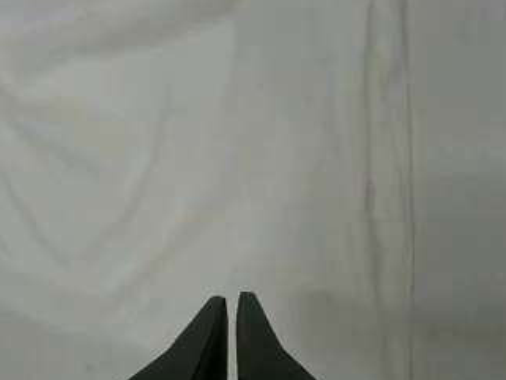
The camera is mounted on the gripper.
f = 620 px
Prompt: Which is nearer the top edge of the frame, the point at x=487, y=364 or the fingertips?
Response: The fingertips.

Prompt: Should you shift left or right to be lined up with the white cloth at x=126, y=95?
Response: left

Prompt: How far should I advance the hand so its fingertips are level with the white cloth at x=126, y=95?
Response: 0.119 meters forward.

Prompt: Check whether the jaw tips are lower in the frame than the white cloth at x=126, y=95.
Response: Yes.

